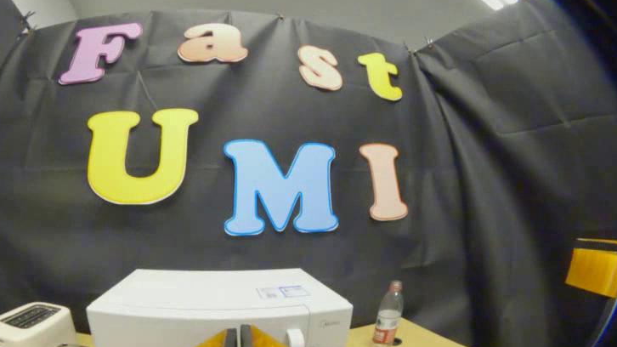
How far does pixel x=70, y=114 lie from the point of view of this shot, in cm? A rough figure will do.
About 61cm.
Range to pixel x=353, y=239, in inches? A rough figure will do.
About 35in.
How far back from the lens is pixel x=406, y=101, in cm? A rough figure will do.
About 122cm.
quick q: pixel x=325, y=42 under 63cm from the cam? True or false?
False.
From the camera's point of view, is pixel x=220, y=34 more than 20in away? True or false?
True.
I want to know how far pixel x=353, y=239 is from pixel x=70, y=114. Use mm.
About 1068mm.
